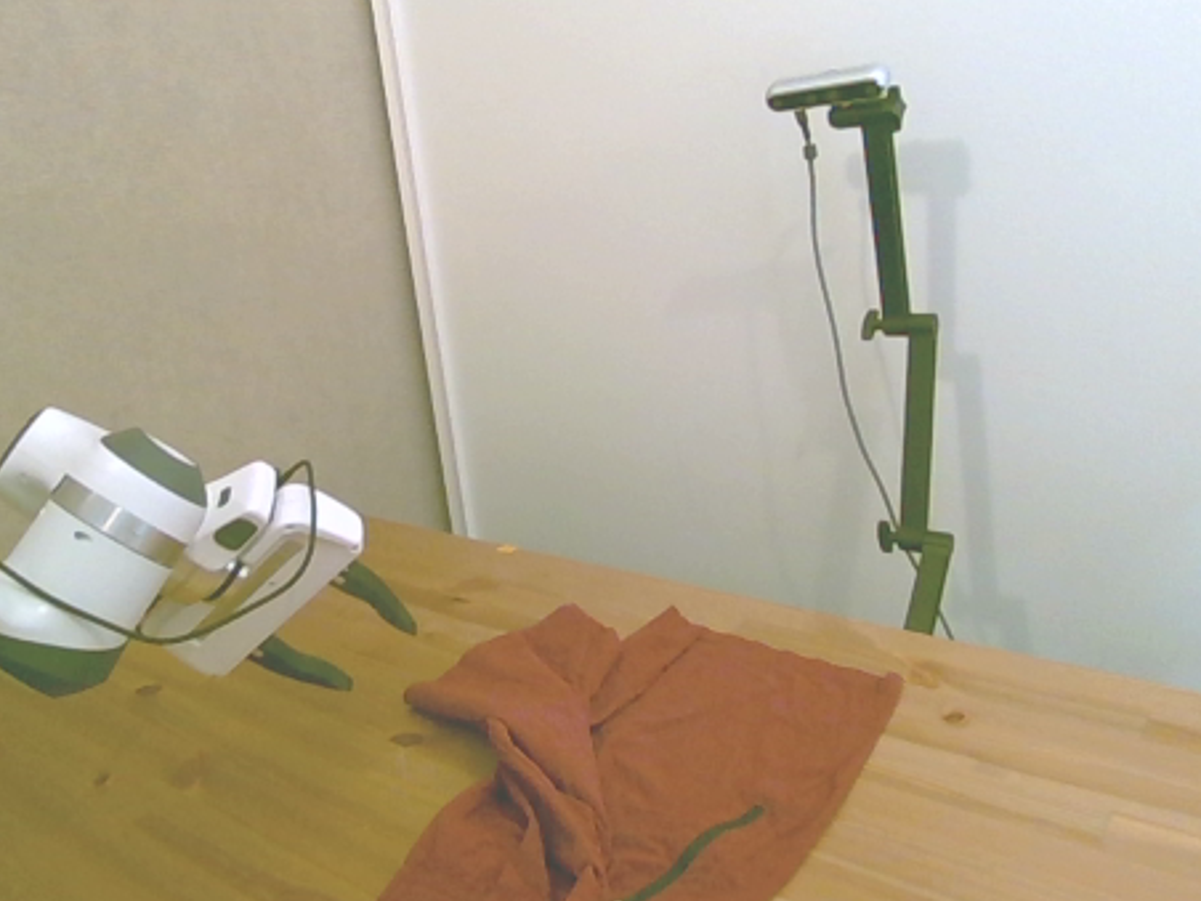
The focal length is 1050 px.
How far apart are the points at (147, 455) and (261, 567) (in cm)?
17.2
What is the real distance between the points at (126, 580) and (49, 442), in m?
0.12
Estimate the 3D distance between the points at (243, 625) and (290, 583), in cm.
6.2
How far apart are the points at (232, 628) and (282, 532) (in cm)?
11.4
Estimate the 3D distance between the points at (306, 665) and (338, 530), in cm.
16.0
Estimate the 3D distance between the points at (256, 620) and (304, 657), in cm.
6.9
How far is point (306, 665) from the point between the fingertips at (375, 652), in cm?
6.0
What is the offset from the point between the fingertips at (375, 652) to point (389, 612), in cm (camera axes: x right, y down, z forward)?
1.6, -4.3, -3.9
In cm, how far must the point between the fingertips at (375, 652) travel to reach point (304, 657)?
6.2
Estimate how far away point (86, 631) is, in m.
0.67
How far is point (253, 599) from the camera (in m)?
0.85
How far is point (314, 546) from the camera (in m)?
0.82
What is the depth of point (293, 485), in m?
0.83
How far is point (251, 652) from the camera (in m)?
0.89
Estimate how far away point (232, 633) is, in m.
0.87
